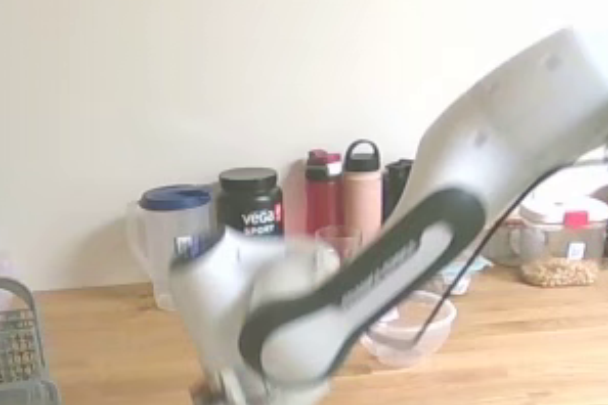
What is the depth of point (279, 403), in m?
0.93
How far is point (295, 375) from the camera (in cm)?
75.0
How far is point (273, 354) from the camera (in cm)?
74.2
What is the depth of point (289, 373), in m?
0.75
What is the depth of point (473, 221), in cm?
69.4
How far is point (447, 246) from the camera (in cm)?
70.2
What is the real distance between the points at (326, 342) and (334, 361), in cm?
2.3
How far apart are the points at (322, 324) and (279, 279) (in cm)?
8.0
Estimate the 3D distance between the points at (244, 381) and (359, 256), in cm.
21.9
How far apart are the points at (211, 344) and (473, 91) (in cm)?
35.6
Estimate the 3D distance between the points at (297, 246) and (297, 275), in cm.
6.0
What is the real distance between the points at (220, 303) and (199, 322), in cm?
3.3
